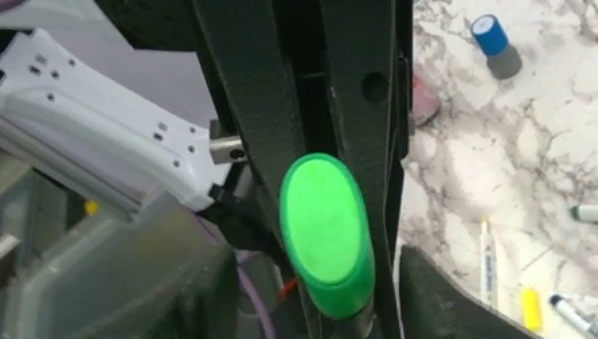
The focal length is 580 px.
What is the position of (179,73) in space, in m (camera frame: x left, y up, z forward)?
(0.159, 0.128, 0.797)

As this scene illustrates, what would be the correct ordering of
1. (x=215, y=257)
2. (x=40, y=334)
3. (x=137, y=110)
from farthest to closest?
(x=40, y=334) > (x=137, y=110) > (x=215, y=257)

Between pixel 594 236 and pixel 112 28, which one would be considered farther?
pixel 594 236

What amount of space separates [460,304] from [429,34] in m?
0.635

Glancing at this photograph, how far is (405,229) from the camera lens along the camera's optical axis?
0.559m

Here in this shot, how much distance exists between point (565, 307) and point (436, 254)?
130mm

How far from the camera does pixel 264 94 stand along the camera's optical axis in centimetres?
16.6

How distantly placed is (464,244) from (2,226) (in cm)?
210.5

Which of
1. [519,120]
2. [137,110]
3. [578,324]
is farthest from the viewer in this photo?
[519,120]

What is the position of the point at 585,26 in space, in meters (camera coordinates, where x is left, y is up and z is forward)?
(-0.281, 0.140, 0.555)

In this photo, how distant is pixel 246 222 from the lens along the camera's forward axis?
1.713 feet

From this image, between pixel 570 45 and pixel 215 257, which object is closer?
pixel 215 257

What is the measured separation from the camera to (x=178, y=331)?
9.3 centimetres

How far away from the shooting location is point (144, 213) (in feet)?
2.852

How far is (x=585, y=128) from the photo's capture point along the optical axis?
0.496 m

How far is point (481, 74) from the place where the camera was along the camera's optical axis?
23.84 inches

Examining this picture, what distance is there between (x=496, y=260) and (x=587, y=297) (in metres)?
0.082

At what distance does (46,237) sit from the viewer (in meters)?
2.125

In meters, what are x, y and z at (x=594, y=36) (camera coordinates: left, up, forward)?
(-0.283, 0.127, 0.541)

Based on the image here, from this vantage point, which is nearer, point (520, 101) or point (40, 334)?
point (520, 101)

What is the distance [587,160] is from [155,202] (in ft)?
1.963

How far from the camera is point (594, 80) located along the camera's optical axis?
515 millimetres

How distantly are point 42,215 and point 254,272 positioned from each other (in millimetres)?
1754
